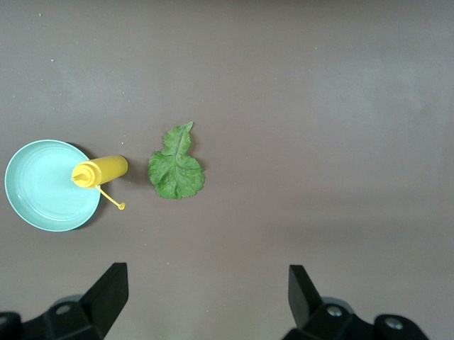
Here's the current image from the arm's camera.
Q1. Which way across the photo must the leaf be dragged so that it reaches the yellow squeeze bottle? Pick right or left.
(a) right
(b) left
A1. b

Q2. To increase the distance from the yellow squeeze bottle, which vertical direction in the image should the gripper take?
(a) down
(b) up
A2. a

